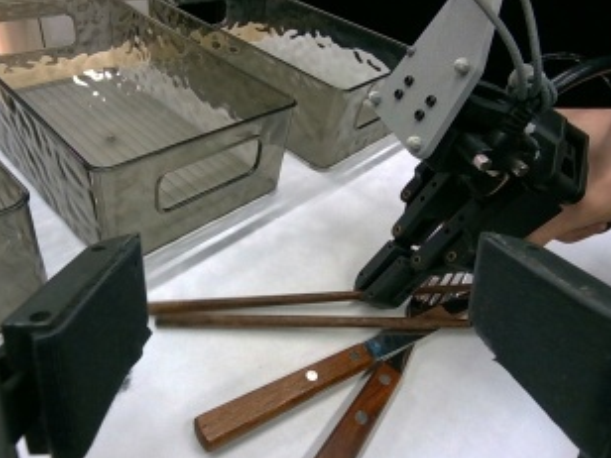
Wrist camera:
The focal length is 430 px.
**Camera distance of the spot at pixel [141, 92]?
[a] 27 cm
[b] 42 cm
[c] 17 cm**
b

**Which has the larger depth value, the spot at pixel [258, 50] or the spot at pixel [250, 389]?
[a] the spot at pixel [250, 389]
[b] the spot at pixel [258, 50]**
b

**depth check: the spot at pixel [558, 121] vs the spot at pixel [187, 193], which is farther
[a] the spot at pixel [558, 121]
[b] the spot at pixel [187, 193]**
b

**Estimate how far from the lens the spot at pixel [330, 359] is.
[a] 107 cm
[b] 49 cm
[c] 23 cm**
c

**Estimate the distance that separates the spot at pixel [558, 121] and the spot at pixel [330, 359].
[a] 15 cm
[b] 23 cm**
a

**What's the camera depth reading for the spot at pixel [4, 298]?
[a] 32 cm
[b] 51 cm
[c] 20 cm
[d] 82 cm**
c

